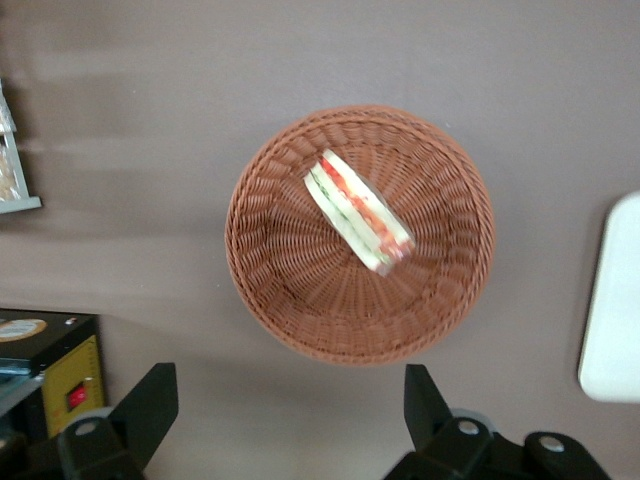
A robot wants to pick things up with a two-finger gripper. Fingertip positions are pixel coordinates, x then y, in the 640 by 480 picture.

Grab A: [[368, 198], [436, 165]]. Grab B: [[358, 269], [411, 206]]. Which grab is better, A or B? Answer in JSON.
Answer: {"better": "B", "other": "slips"}

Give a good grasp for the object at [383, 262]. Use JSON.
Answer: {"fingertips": [[346, 252], [409, 216]]}

